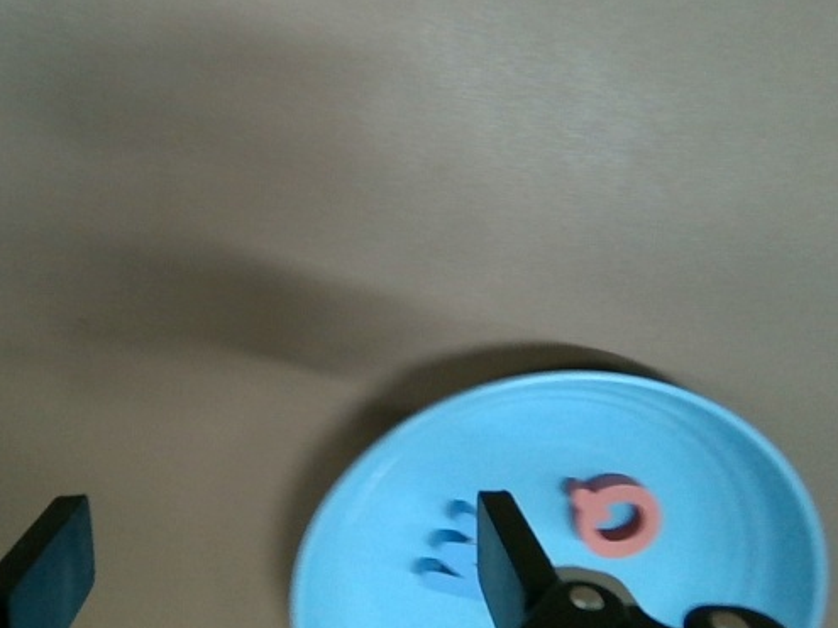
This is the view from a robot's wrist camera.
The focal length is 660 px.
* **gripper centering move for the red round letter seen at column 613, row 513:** 124 mm to the right, 49 mm down.
